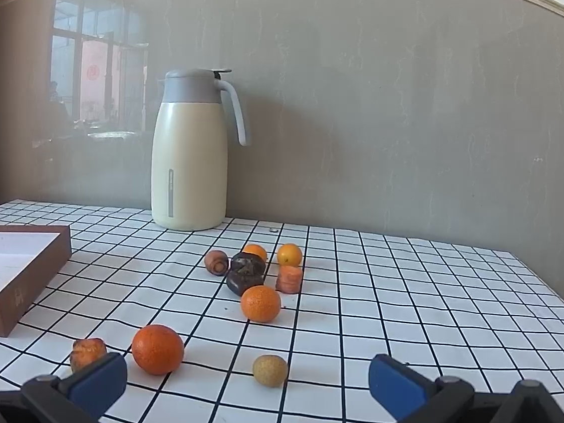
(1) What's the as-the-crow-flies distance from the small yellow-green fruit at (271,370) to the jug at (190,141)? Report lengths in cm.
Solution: 41.9 centimeters
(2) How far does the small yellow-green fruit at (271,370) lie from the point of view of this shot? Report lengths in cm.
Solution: 28.0 centimeters
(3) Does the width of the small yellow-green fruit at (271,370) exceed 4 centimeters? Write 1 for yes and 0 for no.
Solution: 0
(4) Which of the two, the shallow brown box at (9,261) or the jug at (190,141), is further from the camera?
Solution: the jug
